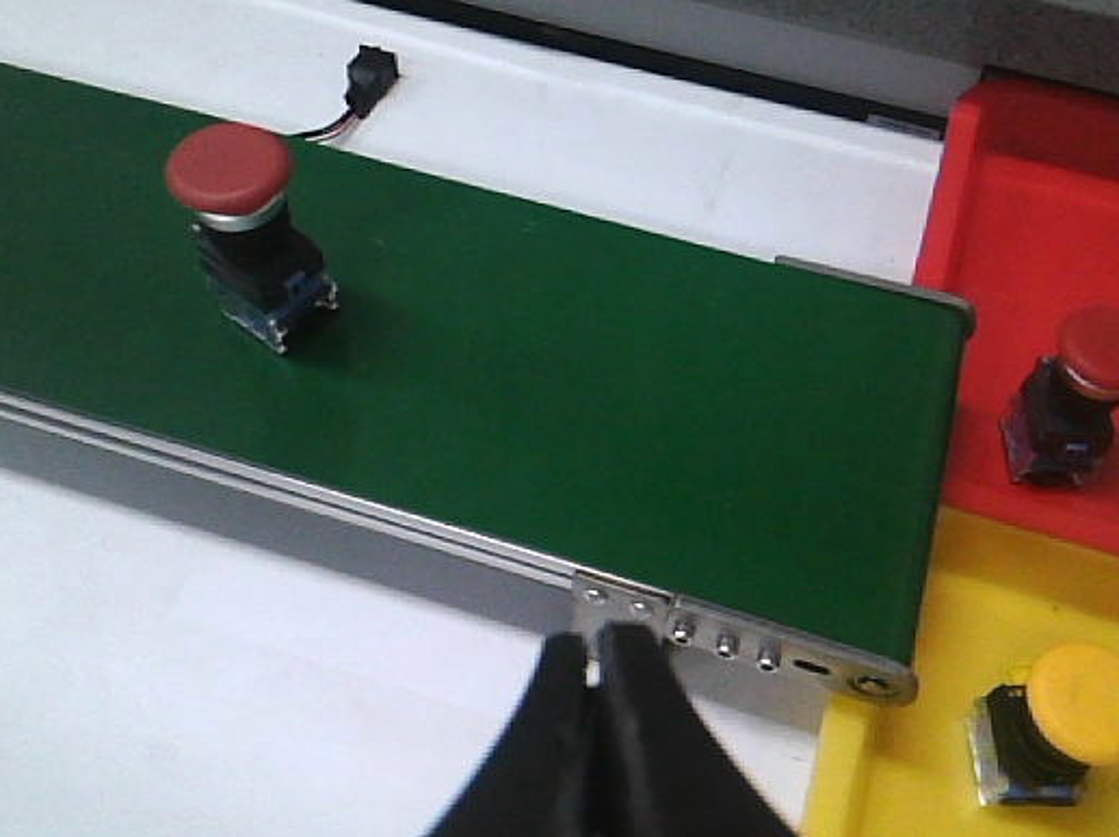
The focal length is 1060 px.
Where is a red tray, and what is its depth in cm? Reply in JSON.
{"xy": [1072, 200], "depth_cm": 52.6}
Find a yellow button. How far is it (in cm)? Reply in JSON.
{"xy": [1091, 706], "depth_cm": 31.5}
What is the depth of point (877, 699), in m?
0.340
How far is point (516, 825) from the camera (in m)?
0.076
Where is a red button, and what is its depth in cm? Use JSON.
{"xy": [232, 167], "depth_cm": 33.3}
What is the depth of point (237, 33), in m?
0.592
